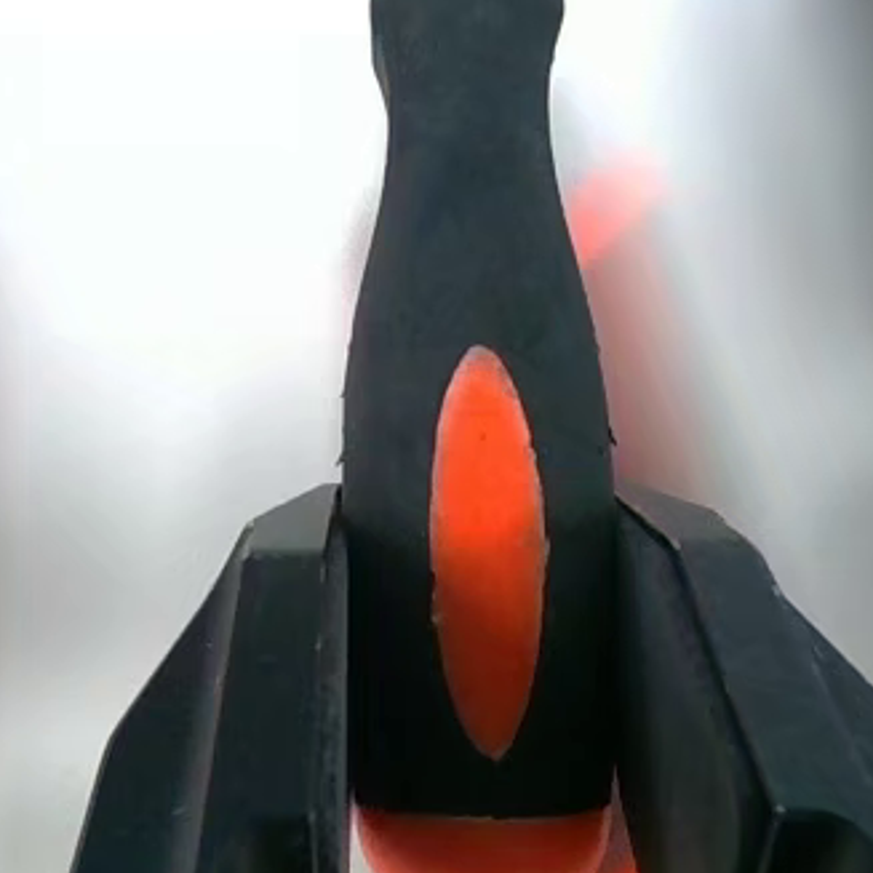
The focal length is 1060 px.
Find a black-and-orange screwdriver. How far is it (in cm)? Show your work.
Location: (476, 428)
Opposite edges: (348, 372), (599, 372)
Size in pixels = 599 - 348 = 251 px
Actual size ≈ 2.0 cm
Depth = focal length × actual size / size in pixels = 1060 × 2.0 / 251 = 8.4 cm
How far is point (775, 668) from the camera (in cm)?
6.5
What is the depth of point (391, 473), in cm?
8.1
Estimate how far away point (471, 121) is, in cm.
8.9
